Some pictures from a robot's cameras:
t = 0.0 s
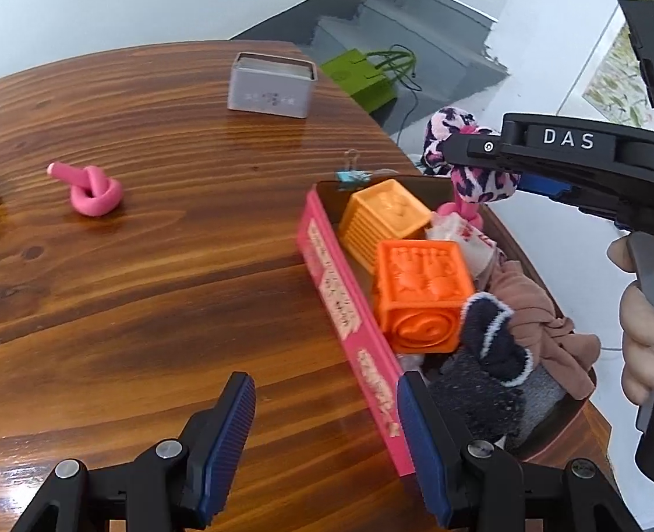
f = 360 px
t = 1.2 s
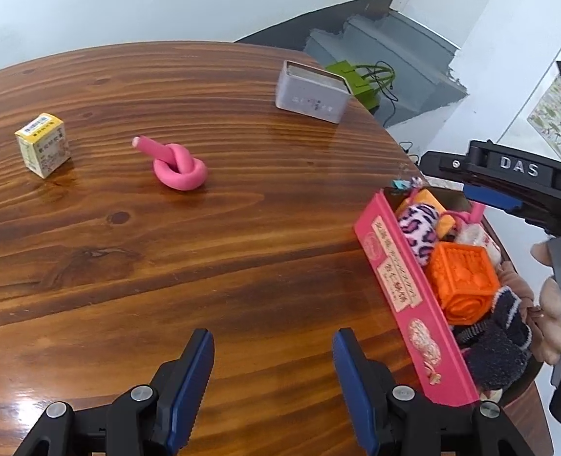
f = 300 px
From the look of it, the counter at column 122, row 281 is 21.5 cm from the camera.
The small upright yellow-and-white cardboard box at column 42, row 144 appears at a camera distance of 22.7 cm.
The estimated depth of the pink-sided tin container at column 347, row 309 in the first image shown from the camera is 23.6 cm.
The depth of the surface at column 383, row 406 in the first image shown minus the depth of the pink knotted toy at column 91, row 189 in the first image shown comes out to -5.9 cm.
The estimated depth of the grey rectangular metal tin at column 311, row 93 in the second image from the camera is 42.4 cm.
